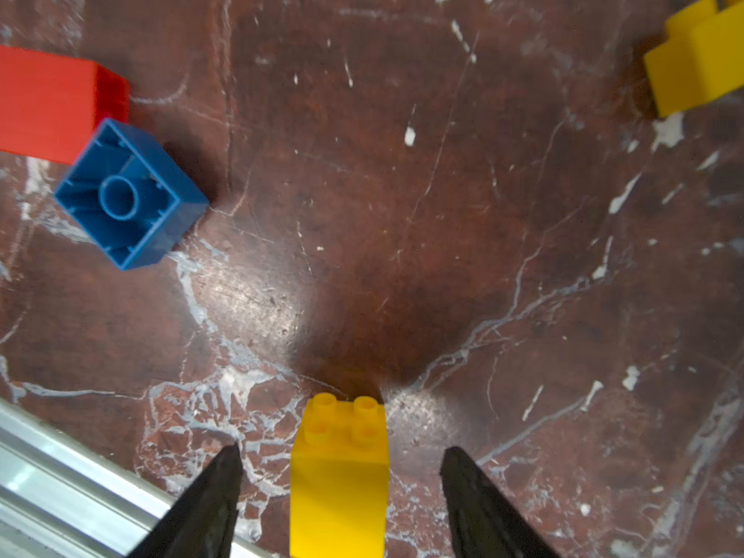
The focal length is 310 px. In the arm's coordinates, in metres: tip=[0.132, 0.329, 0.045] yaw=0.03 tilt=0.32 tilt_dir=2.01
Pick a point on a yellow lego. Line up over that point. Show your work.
Yellow lego: at (341, 448)
Where the gripper would land: (337, 442)
Error right in the image ≈ 0.002 m
Error up in the image ≈ -0.001 m
Image right, in the arm's axes = (cos(yaw), sin(yaw)) = (cos(0.03), sin(0.03)) = (1.000, 0.030)
Image up, in the arm's axes = (-sin(yaw), cos(yaw)) = (-0.030, 1.000)
Move = error right × image right + error up × image up = 0.002 × (1.000, 0.030) + (-0.001) × (-0.030, 1.000) = (0.002, -0.001) m
Goal = tip + move = (0.132, 0.329) + (0.002, -0.001) = (0.134, 0.328) m
Distance to move = √(0.002² + (-0.001)²) = 0.002 m
Already lined up (within 0.02 m)? 0.002 < 0.02, so yes
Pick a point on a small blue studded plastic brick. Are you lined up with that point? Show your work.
Small blue studded plastic brick: at (127, 192)
Where the gripper would land: (337, 442)
Error right in the image ≈ -0.073 m
Error up in the image ≈ 0.075 m
Image right, in the arm's axes = (cos(yaw), sin(yaw)) = (cos(0.03), sin(0.03)) = (1.000, 0.030)
Image up, in the arm's axes = (-sin(yaw), cos(yaw)) = (-0.030, 1.000)
Move = error right × image right + error up × image up = -0.073 × (1.000, 0.030) + 0.075 × (-0.030, 1.000) = (-0.075, 0.073) m
Goal = tip + move = (0.132, 0.329) + (-0.075, 0.073) = (0.057, 0.402) m
Distance to move = √((-0.075)² + 0.073²) = 0.105 m
Lined up (within 0.02 m)? 0.105 ≥ 0.02, so no
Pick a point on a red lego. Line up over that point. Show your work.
Red lego: at (52, 94)
Where the gripper would land: (337, 442)
Error right in the image ≈ -0.096 m
Error up in the image ≈ 0.106 m
Image right, in the arm's axes = (cos(yaw), sin(yaw)) = (cos(0.03), sin(0.03)) = (1.000, 0.030)
Image up, in the arm's axes = (-sin(yaw), cos(yaw)) = (-0.030, 1.000)
Move = error right × image right + error up × image up = -0.096 × (1.000, 0.030) + 0.106 × (-0.030, 1.000) = (-0.099, 0.103) m
Goal = tip + move = (0.132, 0.329) + (-0.099, 0.103) = (0.033, 0.432) m
Distance to move = √((-0.099)² + 0.103²) = 0.143 m
Already lined up (within 0.02 m)? 0.143 ≥ 0.02, so no
